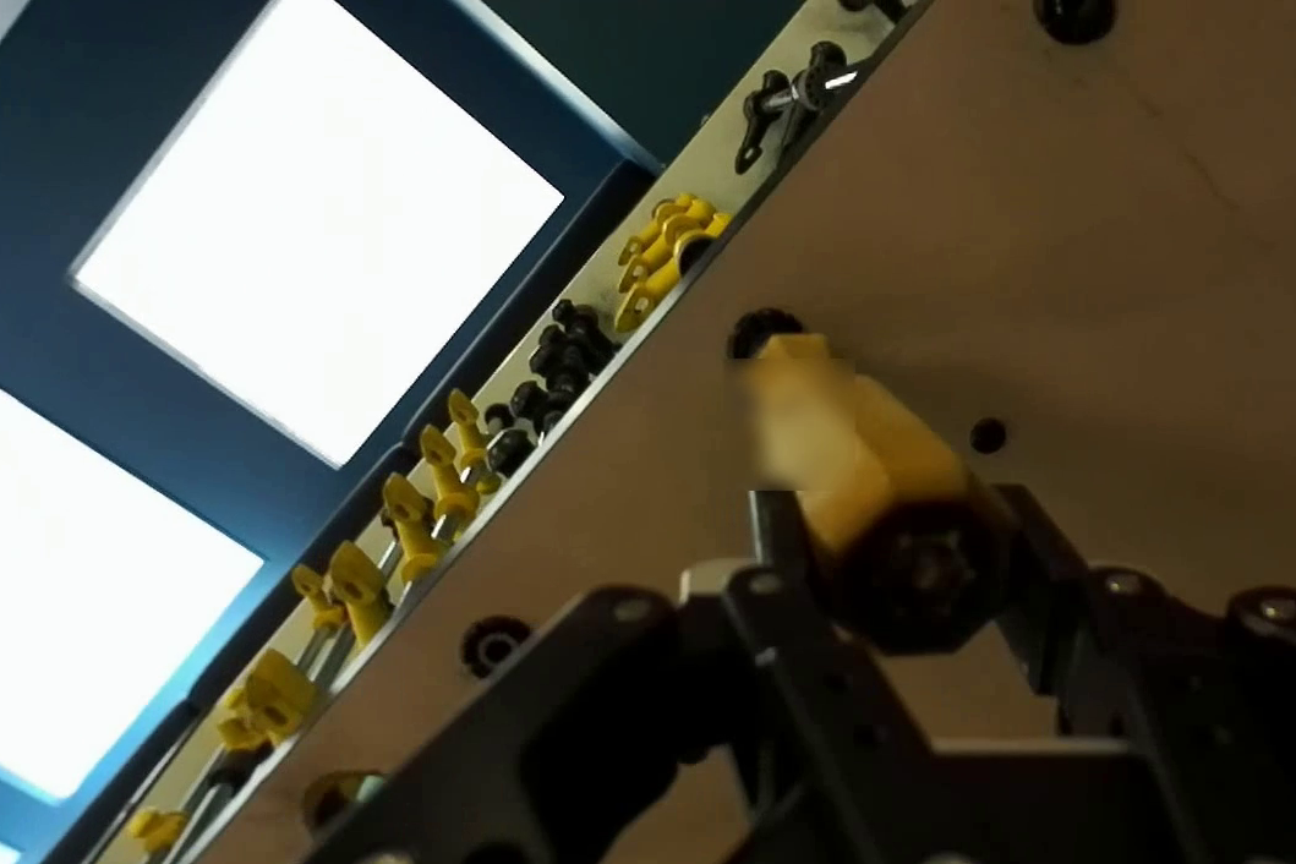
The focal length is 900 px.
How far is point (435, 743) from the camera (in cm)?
9.4
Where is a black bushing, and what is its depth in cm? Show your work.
Location: (767, 322)
Opposite edges: (727, 346), (791, 315)
Apparent span = √((791 - 727)² + (346 - 315)²) = 71 px
Physical span ≈ 2.4 cm
Distance from the camera = focal length · physical span / apparent span = 900 · 2.4 / 71 = 30.4 cm
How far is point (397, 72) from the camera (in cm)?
289.8
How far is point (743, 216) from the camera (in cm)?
30.7
